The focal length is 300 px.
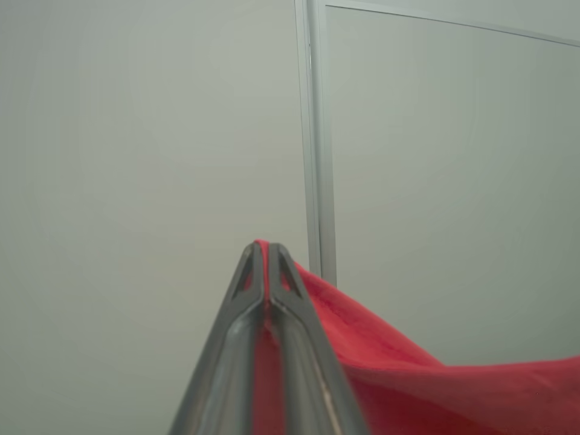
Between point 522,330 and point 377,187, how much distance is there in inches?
26.33

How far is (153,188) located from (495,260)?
2.940 feet

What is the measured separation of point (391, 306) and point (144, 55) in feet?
2.503

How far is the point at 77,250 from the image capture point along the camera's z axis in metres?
0.516

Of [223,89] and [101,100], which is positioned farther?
[223,89]

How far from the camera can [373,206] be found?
0.703 meters

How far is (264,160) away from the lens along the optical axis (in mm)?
628

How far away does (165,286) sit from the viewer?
1.870ft

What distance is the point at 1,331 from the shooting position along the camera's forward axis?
470mm

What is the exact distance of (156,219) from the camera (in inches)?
22.15

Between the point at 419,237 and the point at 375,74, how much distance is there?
15.69 inches

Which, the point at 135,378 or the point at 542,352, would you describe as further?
the point at 542,352

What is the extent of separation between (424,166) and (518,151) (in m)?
0.322

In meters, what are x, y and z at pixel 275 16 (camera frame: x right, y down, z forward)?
(-0.031, -0.417, 0.623)

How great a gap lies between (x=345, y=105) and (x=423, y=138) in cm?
21.9

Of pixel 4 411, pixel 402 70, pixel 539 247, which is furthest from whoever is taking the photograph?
pixel 539 247

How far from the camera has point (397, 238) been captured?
73.1 cm

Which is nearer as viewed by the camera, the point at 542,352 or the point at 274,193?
the point at 274,193

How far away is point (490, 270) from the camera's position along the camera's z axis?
0.834 m

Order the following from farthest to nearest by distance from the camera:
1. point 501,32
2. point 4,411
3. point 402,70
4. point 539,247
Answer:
1. point 539,247
2. point 501,32
3. point 402,70
4. point 4,411

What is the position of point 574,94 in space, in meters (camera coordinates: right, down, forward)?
(0.852, -0.369, 0.904)

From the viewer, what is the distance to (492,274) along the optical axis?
0.836 m

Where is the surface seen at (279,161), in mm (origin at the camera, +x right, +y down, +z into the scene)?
(-24, -119, 639)
